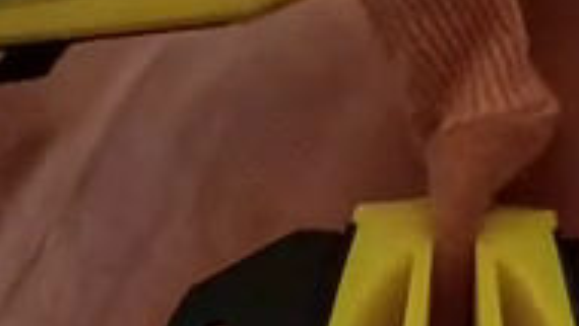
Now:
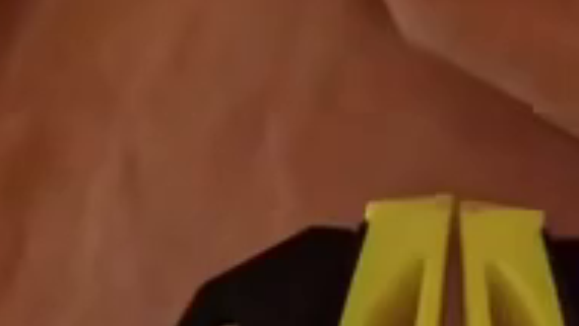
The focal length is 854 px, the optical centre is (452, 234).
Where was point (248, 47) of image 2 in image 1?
[79, 305]
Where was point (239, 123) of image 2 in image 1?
out of view
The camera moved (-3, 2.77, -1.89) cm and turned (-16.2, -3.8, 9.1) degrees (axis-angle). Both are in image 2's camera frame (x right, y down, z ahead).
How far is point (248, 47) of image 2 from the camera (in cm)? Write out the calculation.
In image 1: (79, 305)
Lens distortion: too large to triangulate
Depth by eye ≈ 26.1 cm
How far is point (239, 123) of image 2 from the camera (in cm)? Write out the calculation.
In image 1: out of view, so can't triangulate
Depth by eye ≈ 26.0 cm
